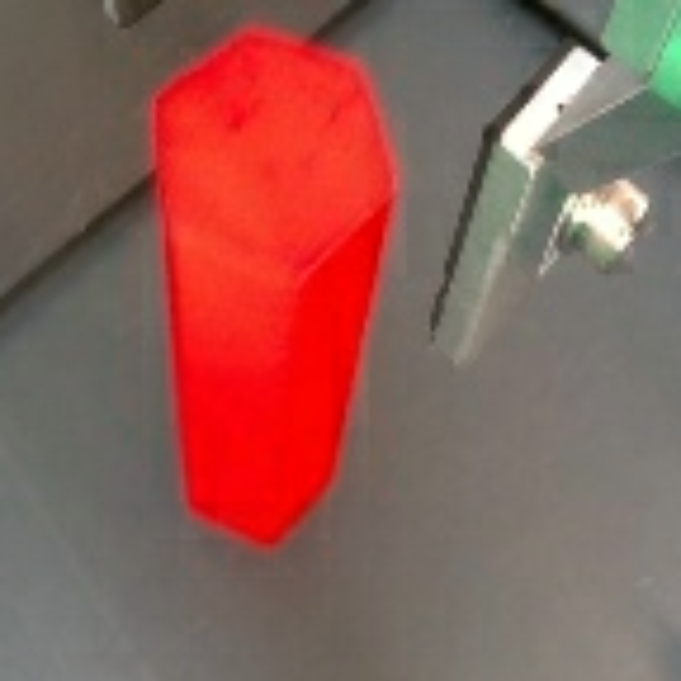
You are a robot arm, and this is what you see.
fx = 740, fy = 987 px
The camera's distance to point (295, 390) comes out to 160 mm.
Point (44, 541) lies at roughly 207 mm from the camera.
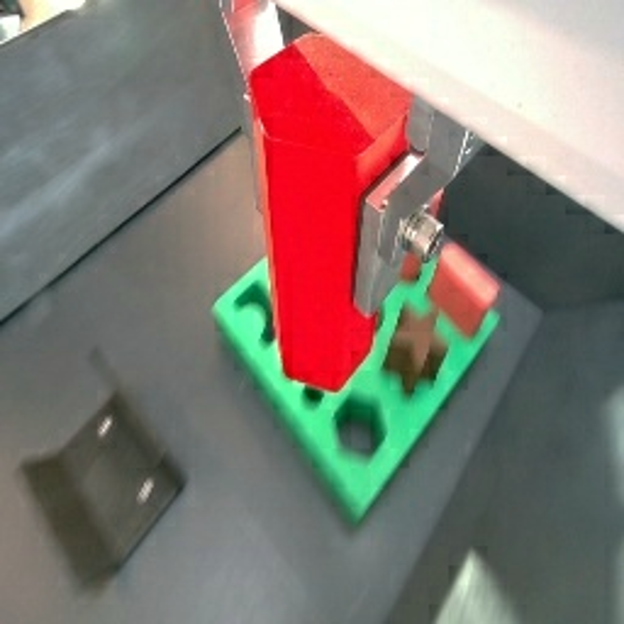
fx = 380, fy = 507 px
The camera's distance to point (613, 310) comes out to 416 mm.
Point (420, 544) lies at roughly 373 mm from the camera.
